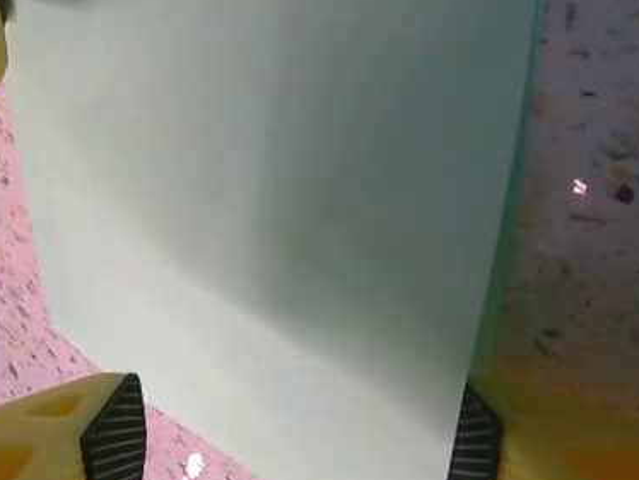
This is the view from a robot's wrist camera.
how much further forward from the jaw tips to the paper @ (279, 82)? 0.7in
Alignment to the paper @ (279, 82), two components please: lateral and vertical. left by 0.1in, up by 1.6in
